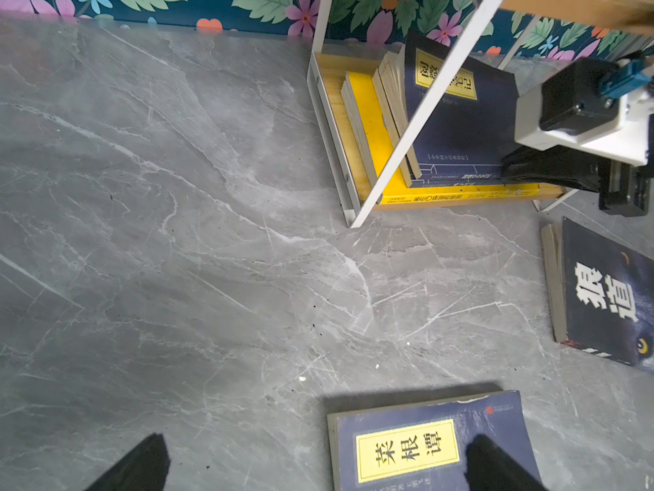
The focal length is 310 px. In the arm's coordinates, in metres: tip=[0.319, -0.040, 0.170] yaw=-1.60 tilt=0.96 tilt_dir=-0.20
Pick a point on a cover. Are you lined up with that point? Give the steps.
Cover: at (463, 142)
Going straight down, the gripper lands at: (273, 446)
Offset right in the picture: about 0.154 m
Offset up in the picture: about 0.240 m
Picture right, in the arm's axes = (cos(yaw), sin(yaw)) = (cos(-1.60), sin(-1.60)) = (-0.029, -1.000)
Picture up, in the arm's axes = (-sin(yaw), cos(yaw)) = (1.000, -0.029)
Move = offset right * picture right + offset up * picture up = 0.154 * (-0.029, -1.000) + 0.240 * (1.000, -0.029) = (0.236, -0.161) m
New position = tip + move = (0.319, -0.040) + (0.236, -0.161) = (0.555, -0.201) m
Length of the move = sqrt(0.236^2 + (-0.161)^2) = 0.286 m
Lined up (within 0.02 m)? 0.286 >= 0.02, so no
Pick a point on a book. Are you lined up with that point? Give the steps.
Book: at (621, 311)
Going straight down, the gripper lands at: (273, 446)
Offset right in the picture: about 0.403 m
Offset up in the picture: about 0.130 m
Picture right, in the arm's axes = (cos(yaw), sin(yaw)) = (cos(-1.60), sin(-1.60)) = (-0.029, -1.000)
Picture up, in the arm's axes = (-sin(yaw), cos(yaw)) = (1.000, -0.029)
Move = offset right * picture right + offset up * picture up = 0.403 * (-0.029, -1.000) + 0.130 * (1.000, -0.029) = (0.118, -0.407) m
New position = tip + move = (0.319, -0.040) + (0.118, -0.407) = (0.437, -0.447) m
Length of the move = sqrt(0.118^2 + (-0.407)^2) = 0.424 m
Lined up (within 0.02 m)? 0.424 >= 0.02, so no
